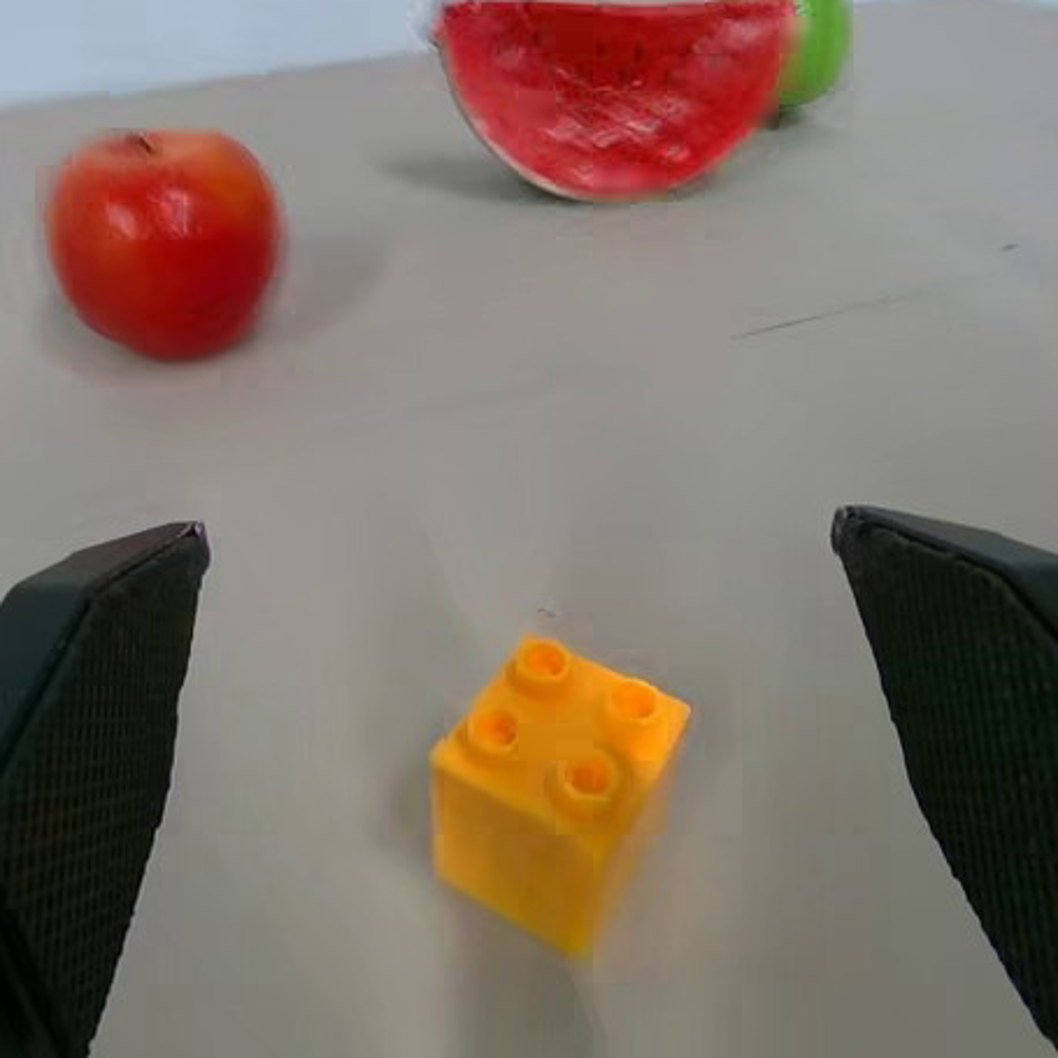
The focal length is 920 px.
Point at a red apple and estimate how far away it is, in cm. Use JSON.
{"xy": [161, 219], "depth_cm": 25.7}
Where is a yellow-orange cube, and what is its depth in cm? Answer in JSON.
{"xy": [549, 777], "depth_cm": 13.5}
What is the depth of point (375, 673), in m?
0.200
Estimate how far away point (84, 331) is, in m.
0.316
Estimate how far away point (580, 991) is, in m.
0.151
